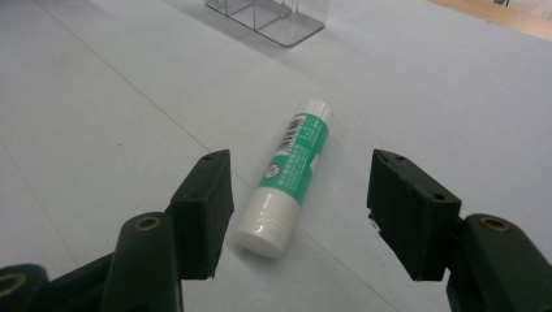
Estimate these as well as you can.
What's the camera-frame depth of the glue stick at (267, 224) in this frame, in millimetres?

130 millimetres

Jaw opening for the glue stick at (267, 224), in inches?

0.9 inches

